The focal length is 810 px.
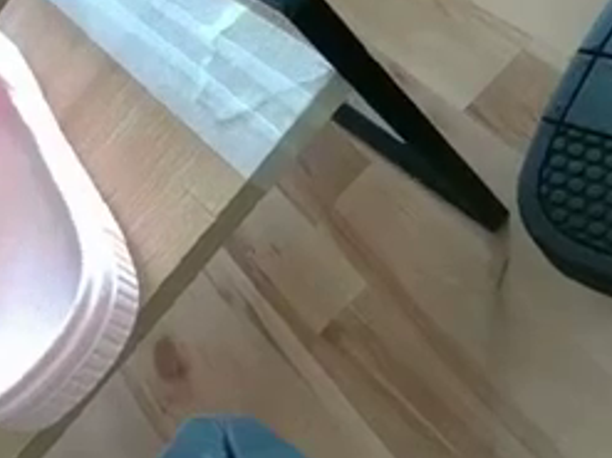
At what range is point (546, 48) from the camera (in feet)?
1.309

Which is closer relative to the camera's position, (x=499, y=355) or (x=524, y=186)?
(x=524, y=186)

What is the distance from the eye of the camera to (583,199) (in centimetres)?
29.1

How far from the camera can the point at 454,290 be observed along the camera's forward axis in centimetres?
37.6

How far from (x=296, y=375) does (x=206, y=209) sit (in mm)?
156

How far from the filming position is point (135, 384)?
447 mm

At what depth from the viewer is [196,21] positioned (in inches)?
11.86

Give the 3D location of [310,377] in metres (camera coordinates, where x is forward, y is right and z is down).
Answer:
(0.395, 0.001, 0.073)

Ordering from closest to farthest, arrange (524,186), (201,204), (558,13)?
(201,204), (524,186), (558,13)

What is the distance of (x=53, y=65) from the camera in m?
0.340

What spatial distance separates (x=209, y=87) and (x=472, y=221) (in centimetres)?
15.3

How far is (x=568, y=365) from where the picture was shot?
1.122 ft

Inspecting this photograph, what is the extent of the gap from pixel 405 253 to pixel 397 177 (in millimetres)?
41

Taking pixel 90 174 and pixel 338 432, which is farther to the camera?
pixel 338 432

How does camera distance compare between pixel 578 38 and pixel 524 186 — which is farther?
pixel 578 38

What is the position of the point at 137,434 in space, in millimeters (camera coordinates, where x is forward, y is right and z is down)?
(434, -94, 115)

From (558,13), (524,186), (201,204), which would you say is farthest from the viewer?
(558,13)

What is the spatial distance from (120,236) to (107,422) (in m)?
0.208

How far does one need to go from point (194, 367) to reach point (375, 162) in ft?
0.468

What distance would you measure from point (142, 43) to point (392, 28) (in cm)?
17.4

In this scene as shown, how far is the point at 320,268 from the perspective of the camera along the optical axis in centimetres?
41.5

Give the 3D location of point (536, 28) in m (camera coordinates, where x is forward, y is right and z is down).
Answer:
(0.406, 0.102, -0.090)

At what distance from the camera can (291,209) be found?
43.6cm
